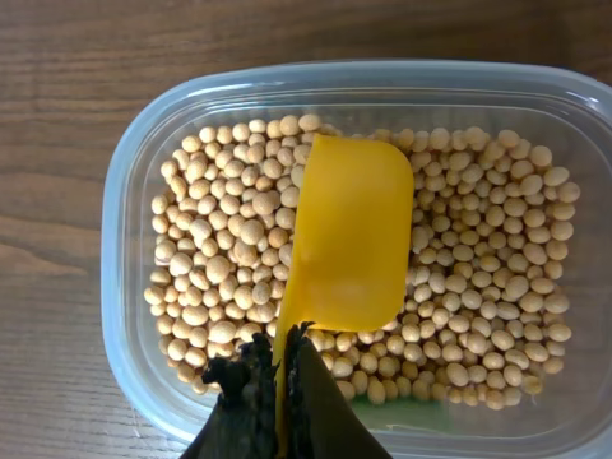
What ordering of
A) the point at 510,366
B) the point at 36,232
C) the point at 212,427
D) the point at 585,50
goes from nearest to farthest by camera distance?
the point at 212,427 < the point at 510,366 < the point at 585,50 < the point at 36,232

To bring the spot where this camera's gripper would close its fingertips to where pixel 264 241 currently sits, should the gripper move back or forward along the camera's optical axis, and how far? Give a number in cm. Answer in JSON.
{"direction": "forward", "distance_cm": 4.3}

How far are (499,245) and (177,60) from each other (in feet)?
0.531

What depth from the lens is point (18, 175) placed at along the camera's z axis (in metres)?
0.203

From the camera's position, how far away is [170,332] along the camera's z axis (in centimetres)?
13.6

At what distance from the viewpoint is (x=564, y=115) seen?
12.1 cm

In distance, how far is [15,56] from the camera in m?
0.201

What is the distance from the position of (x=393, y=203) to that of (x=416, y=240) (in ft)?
0.076

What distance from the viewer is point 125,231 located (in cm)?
12.8

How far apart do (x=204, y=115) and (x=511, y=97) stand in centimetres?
9.1

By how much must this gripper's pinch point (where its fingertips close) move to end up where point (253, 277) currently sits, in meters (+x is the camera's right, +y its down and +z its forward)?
(-0.008, -0.018, 0.042)

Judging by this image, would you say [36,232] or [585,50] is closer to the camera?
[585,50]

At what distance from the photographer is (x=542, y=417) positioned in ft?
0.427

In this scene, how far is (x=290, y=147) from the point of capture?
0.138 m

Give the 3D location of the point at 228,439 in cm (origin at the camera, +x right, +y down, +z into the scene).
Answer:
(-1.1, 3.1, 6.0)

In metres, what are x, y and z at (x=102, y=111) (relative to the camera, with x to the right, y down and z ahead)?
(-0.102, -0.059, 0.198)

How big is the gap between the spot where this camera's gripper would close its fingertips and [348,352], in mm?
55

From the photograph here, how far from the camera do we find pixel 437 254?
147 millimetres

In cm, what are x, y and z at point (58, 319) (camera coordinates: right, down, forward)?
(-12.9, 4.7, 20.3)

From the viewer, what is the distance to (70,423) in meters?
0.205

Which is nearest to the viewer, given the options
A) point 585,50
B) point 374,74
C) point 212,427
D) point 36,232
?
point 212,427

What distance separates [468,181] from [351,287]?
0.181ft

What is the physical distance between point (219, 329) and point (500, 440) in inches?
3.59

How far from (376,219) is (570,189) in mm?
62

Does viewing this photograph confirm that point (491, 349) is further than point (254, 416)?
Yes

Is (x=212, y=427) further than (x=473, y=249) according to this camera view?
No

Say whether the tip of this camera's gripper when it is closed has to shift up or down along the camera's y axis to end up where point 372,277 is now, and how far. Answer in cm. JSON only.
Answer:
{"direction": "up", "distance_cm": 2.0}
